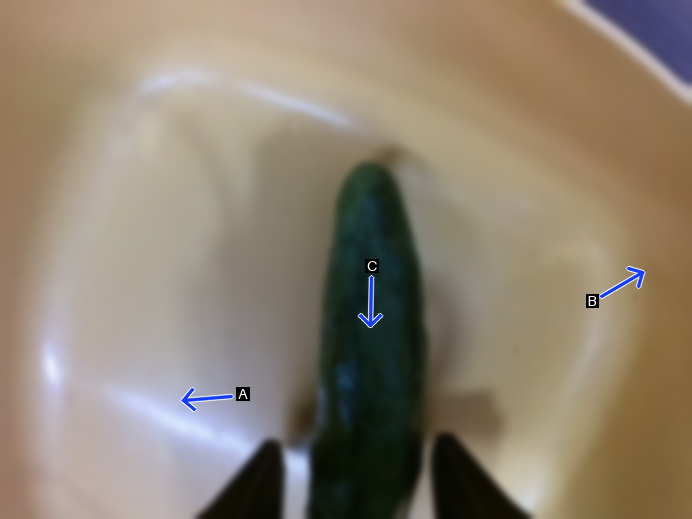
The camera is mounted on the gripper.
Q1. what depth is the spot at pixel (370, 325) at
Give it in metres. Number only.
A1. 0.075

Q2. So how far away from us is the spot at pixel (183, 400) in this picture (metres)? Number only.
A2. 0.098

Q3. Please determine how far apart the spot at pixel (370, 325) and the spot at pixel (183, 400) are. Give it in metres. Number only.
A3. 0.067

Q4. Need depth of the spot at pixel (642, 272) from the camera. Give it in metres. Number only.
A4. 0.083

